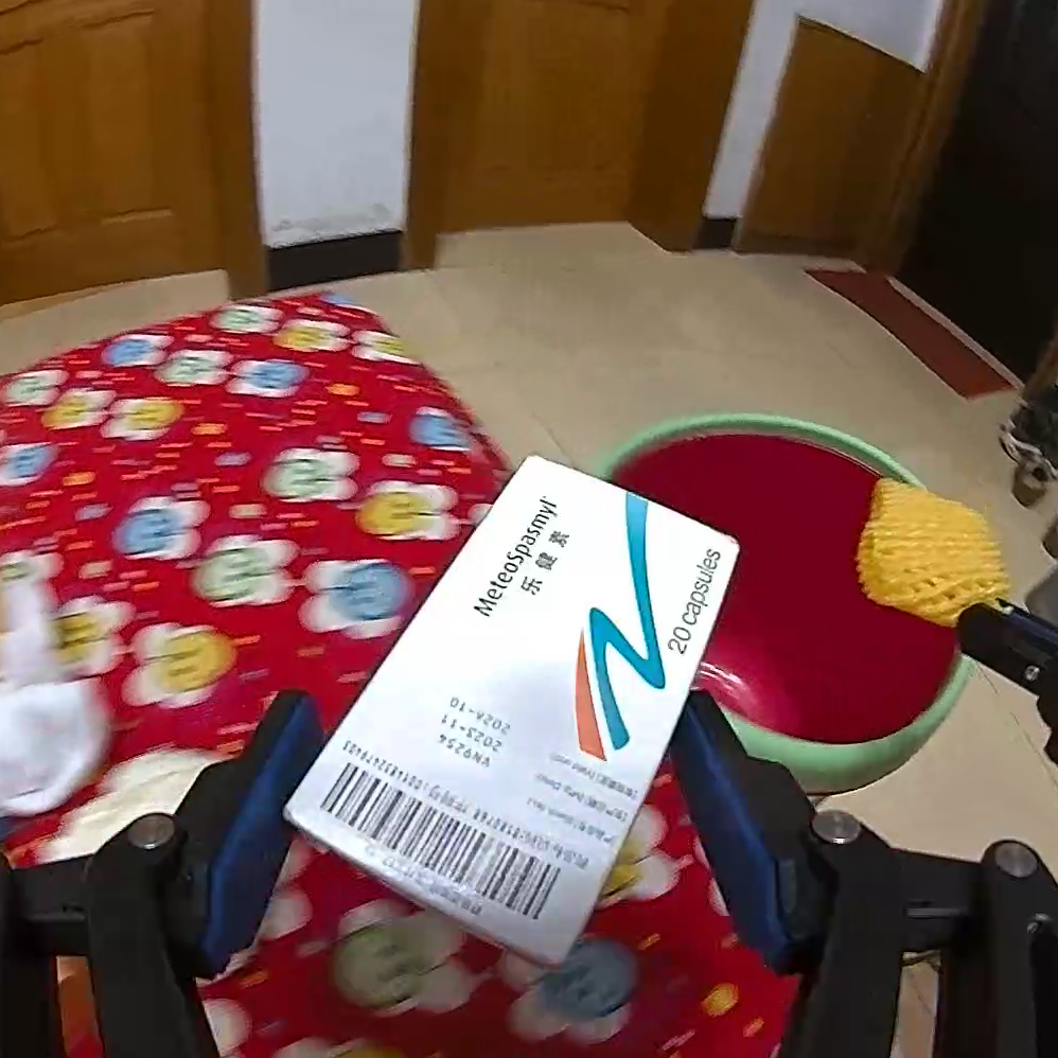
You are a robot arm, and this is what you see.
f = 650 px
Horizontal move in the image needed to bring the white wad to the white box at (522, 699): right.
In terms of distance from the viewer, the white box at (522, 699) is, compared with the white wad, closer.
